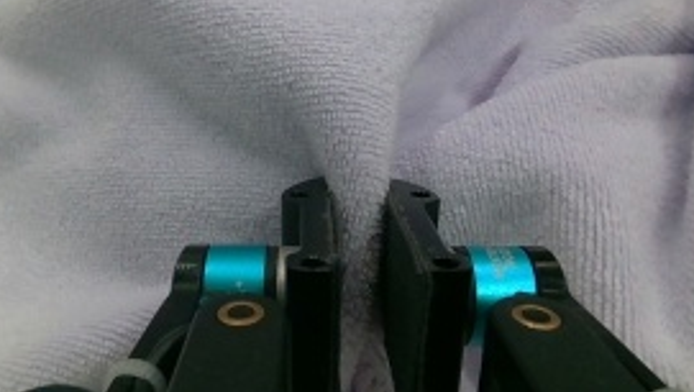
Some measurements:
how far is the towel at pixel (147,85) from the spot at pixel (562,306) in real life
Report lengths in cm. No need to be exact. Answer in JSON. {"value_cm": 11}
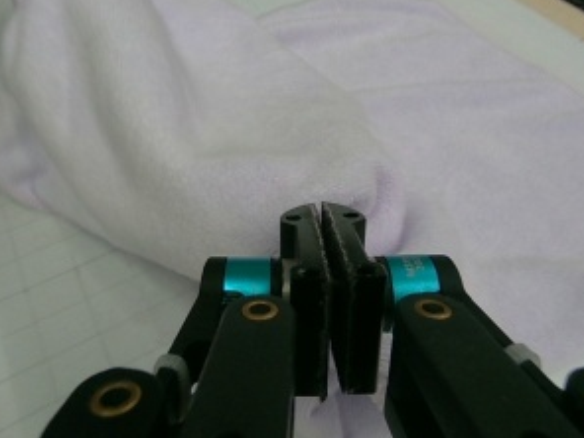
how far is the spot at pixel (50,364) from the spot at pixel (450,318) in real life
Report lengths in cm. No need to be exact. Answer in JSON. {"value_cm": 18}
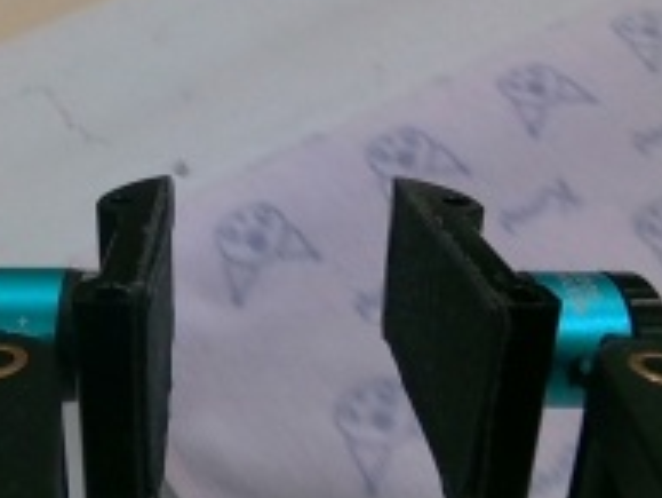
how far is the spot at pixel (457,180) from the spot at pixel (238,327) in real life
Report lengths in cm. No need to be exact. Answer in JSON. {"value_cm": 8}
